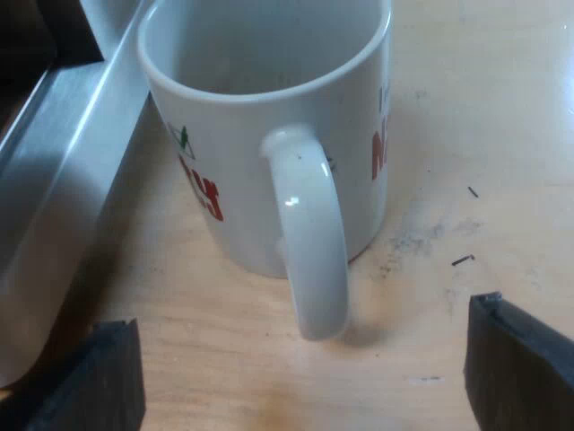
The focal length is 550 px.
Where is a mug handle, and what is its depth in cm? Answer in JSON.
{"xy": [314, 249], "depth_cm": 15.4}
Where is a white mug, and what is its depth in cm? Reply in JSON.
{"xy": [282, 99], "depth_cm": 15.6}
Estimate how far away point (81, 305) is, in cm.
23.2
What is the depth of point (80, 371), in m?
0.087
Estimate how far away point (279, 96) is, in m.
0.156
